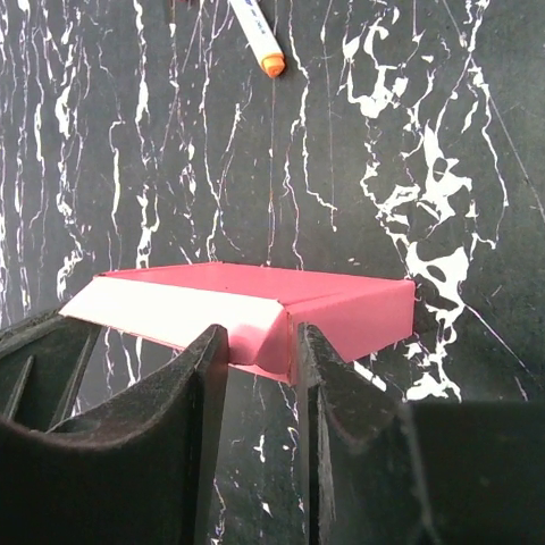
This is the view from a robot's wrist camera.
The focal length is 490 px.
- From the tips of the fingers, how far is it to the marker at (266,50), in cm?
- 16.6cm.
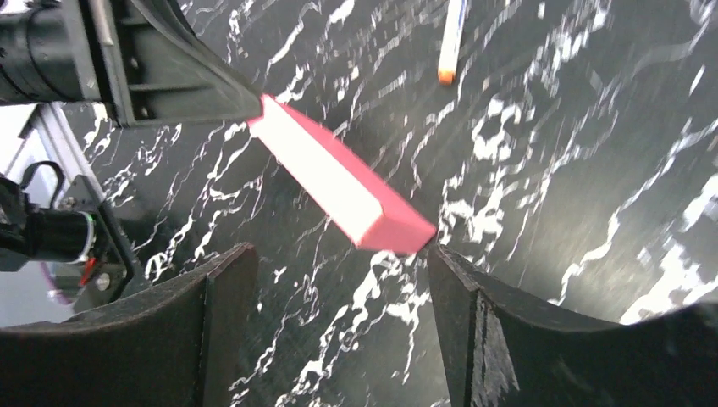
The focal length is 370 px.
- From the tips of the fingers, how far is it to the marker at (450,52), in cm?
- 19.1cm.
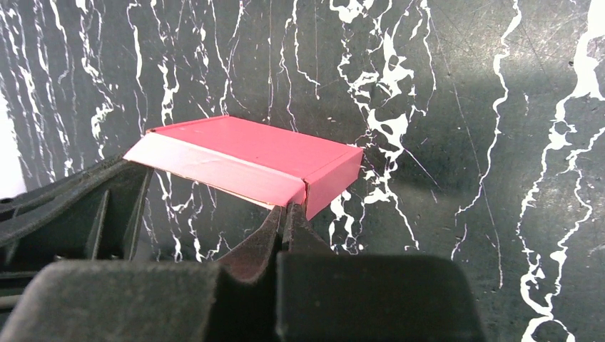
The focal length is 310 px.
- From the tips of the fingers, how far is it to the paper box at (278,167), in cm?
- 3.1cm.
